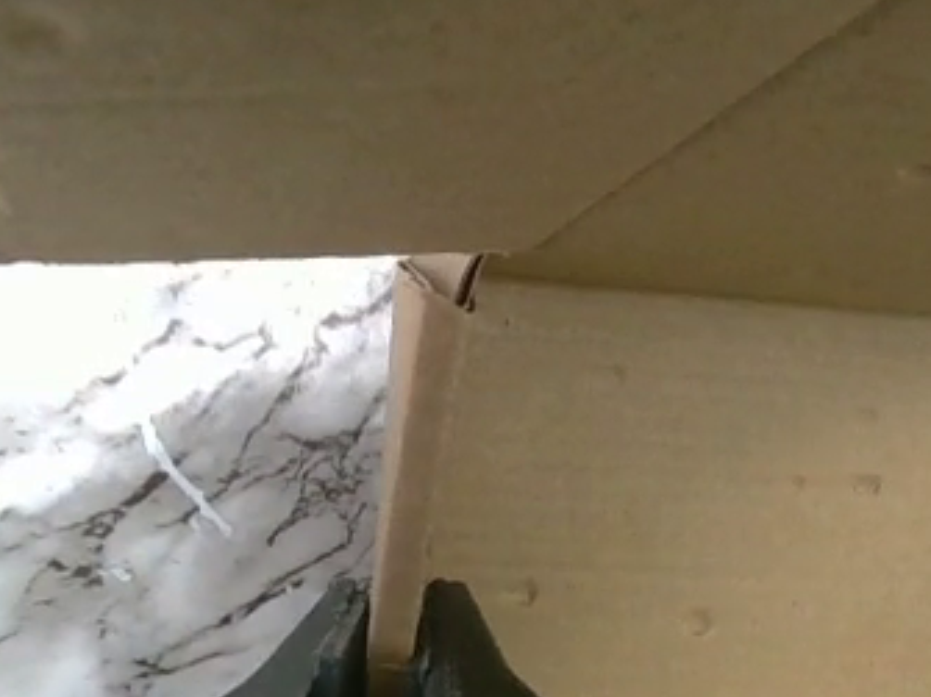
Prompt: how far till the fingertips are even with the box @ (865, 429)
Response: 3.7 cm

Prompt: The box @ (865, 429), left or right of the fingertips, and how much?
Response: right by 7.6 cm

